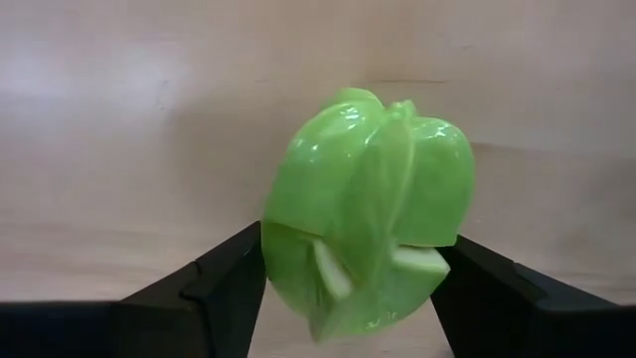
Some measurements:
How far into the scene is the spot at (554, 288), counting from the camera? 0.063 metres
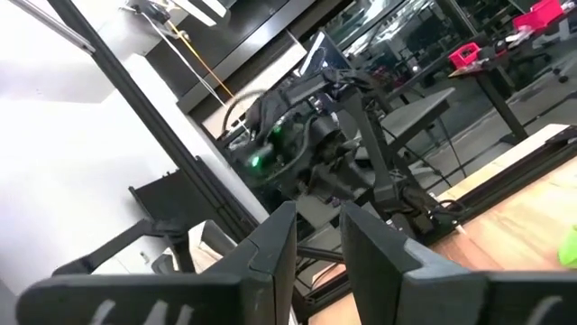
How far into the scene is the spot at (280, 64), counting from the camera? 3.462 metres
